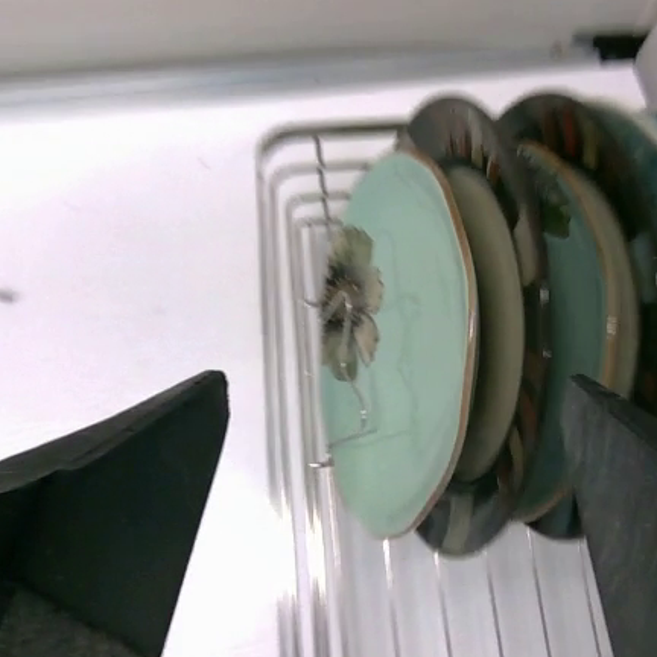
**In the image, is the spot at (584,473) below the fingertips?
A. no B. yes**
B. yes

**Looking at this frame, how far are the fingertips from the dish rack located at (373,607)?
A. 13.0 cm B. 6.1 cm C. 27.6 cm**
C. 27.6 cm

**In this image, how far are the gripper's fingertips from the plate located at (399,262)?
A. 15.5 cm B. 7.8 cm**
A. 15.5 cm

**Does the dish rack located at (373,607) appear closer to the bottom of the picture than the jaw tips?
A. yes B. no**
A. yes

